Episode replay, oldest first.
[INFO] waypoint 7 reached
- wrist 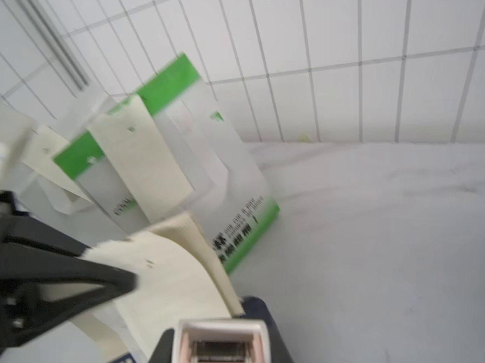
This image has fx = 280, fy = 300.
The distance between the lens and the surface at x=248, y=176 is 41.2 centimetres.
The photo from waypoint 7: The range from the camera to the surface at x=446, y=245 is 36.1 centimetres.
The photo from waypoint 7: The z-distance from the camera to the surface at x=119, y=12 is 54.3 centimetres.
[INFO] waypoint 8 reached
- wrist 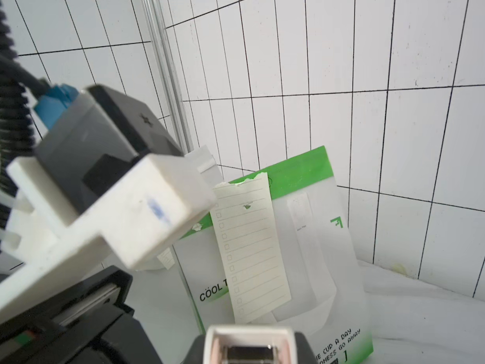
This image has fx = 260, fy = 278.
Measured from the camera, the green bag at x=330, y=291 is 29.1 centimetres away.
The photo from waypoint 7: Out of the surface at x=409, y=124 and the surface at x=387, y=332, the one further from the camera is the surface at x=409, y=124.
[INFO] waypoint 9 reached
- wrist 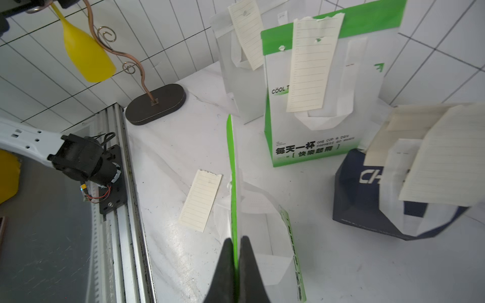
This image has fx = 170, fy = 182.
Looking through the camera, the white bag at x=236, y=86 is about 43.4 centimetres away.
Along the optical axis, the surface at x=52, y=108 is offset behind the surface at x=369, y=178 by 33.4 centimetres.
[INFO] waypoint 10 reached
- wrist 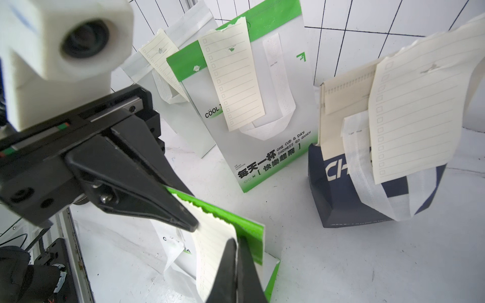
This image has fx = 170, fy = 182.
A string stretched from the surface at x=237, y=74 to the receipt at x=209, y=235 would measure 21.5 centimetres.
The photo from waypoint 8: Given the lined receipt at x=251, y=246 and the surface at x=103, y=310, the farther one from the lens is the lined receipt at x=251, y=246.
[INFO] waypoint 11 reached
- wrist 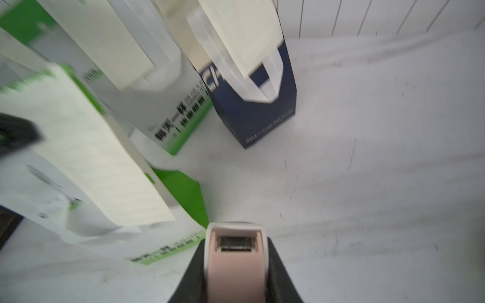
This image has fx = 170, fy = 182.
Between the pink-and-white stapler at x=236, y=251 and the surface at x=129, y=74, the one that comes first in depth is the pink-and-white stapler at x=236, y=251.
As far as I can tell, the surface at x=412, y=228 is 23.2 centimetres from the camera.
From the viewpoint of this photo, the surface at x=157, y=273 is 29.0 centimetres away.
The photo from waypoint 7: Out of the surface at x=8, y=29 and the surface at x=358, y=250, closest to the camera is the surface at x=358, y=250.
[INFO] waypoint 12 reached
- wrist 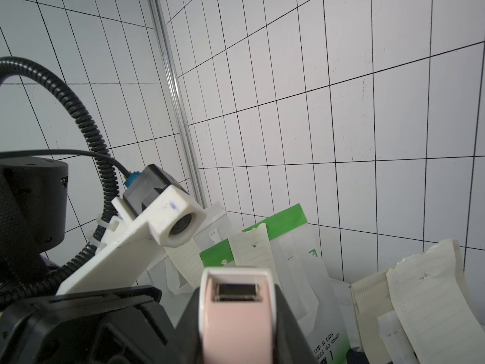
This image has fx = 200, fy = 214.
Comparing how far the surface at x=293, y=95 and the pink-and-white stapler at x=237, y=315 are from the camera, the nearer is the pink-and-white stapler at x=237, y=315.
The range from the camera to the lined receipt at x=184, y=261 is 43.3 centimetres.
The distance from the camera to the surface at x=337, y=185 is 49.7 centimetres.
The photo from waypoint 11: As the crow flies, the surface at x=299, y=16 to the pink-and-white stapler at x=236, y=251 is 50.9 centimetres.
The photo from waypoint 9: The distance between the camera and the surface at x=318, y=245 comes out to 33.5 centimetres.
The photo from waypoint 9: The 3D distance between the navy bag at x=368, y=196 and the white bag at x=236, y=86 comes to 34.3 centimetres.
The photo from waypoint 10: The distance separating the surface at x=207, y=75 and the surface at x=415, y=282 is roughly 40.3 centimetres.
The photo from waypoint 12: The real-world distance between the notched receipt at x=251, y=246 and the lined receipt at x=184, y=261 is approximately 18.4 centimetres.
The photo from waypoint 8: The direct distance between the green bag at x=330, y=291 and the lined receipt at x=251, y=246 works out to 10.8 centimetres.
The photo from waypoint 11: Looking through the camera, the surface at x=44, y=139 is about 12.2 centimetres away.
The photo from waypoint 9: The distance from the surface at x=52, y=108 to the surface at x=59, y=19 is 27.2 centimetres.
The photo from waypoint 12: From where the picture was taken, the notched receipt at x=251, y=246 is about 33.0 centimetres away.
